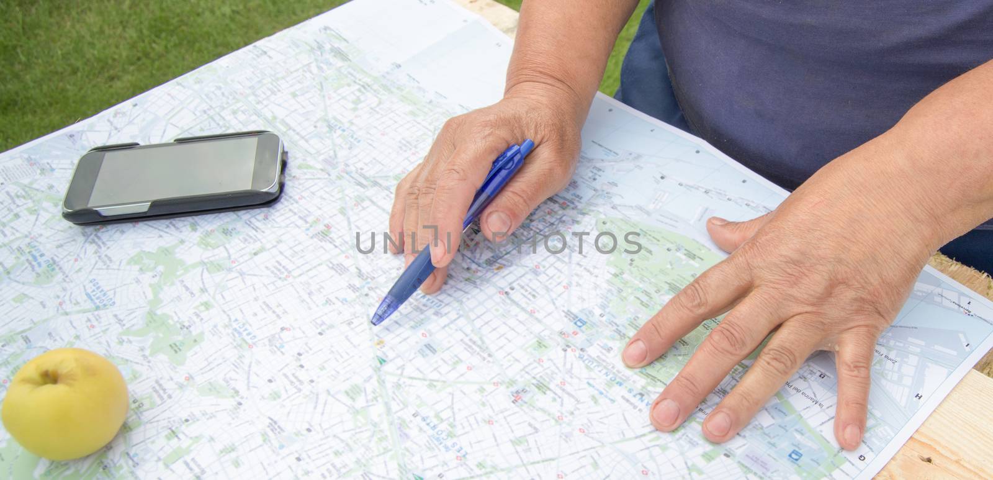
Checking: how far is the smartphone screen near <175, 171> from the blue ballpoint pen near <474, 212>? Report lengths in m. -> approx. 0.171 m
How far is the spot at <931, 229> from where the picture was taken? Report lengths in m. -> approx. 0.441 m
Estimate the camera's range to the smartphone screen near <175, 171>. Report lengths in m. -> approx. 0.522 m
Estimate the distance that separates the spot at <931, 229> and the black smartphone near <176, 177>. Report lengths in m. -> approx. 0.392 m
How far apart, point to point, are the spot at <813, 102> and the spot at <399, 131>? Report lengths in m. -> approx. 0.238 m
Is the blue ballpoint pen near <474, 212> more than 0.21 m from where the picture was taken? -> yes
